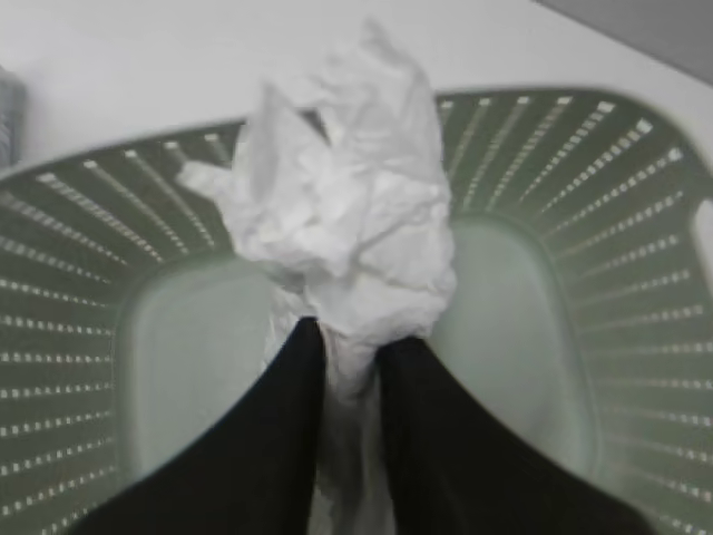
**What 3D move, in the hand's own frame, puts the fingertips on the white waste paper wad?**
0.002 m to the left, 0.038 m up, 0.008 m back

